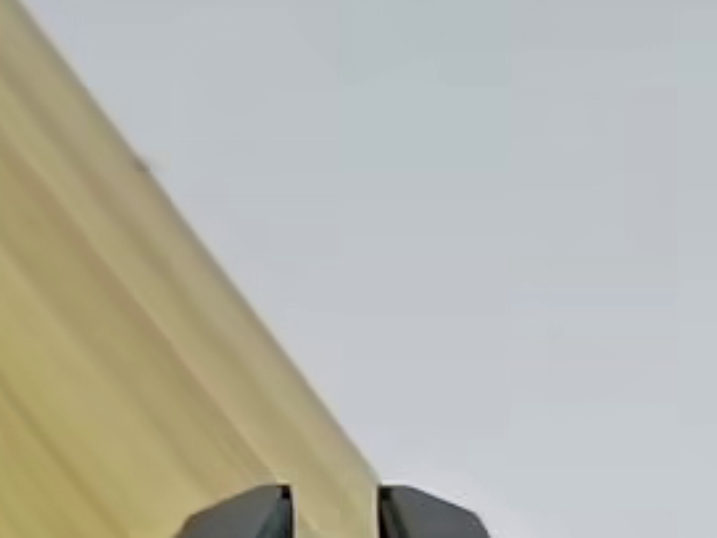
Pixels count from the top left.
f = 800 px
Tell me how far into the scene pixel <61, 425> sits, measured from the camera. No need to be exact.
approx. 0.34 m
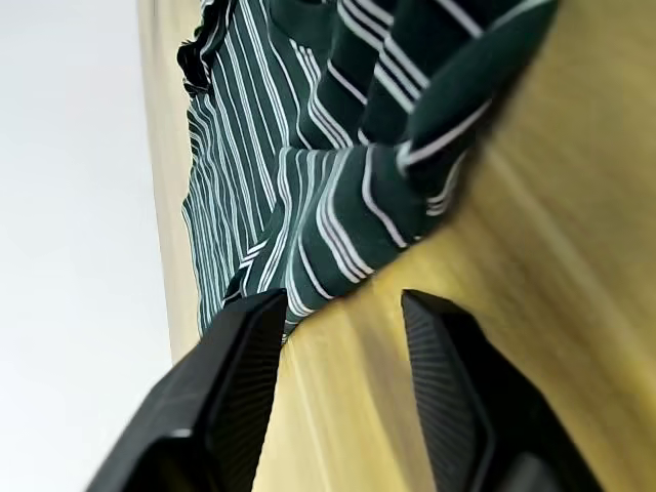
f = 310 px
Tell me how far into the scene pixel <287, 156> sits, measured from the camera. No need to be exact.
approx. 0.18 m
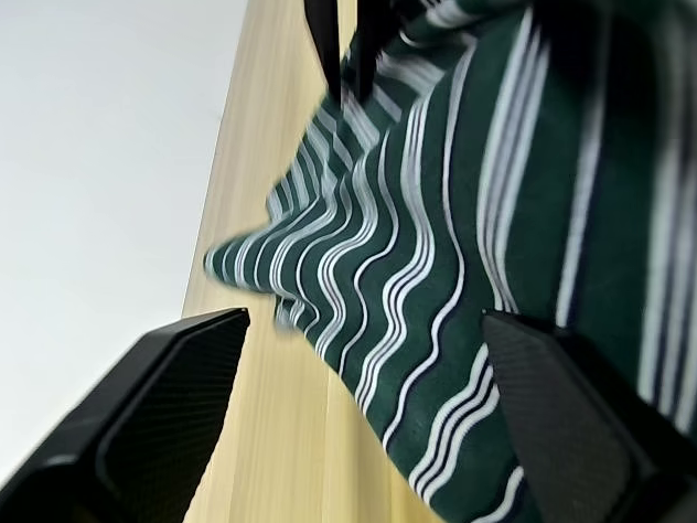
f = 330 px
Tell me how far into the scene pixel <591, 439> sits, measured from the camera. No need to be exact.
approx. 0.05 m
